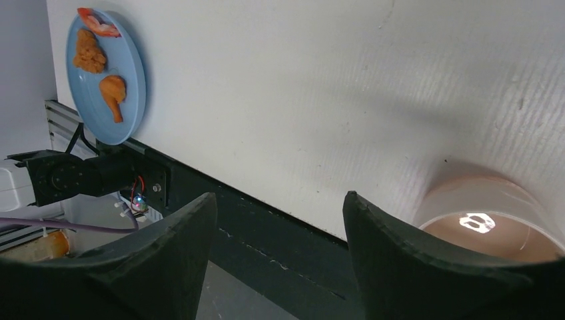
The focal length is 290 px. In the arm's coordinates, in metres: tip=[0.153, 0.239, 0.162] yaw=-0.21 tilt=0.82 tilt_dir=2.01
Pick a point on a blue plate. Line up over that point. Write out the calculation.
Blue plate: at (124, 66)
Going straight down, the gripper lands at: (366, 147)
Gap right in the image: about -0.371 m
Gap up in the image: about 0.086 m
Image right, in the arm's axes = (cos(yaw), sin(yaw)) = (cos(-0.21), sin(-0.21)) = (0.978, -0.208)
Image up, in the arm's axes = (-sin(yaw), cos(yaw)) = (0.208, 0.978)
Move = gap right * image right + gap up * image up = -0.371 * (0.978, -0.208) + 0.086 * (0.208, 0.978) = (-0.345, 0.161) m
Target = tip + move = (0.153, 0.239) + (-0.345, 0.161) = (-0.192, 0.400) m
Distance to move = sqrt((-0.345)^2 + 0.161^2) = 0.381 m
Already lined up (within 0.02 m)? 0.381 >= 0.02, so no
